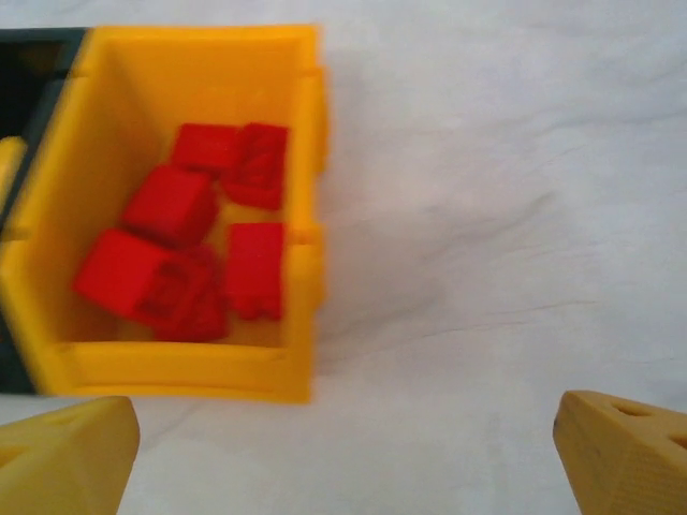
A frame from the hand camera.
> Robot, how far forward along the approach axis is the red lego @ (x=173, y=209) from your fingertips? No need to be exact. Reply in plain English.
14 cm more.
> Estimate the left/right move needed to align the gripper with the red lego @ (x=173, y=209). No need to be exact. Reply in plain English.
My estimate is 9 cm left.
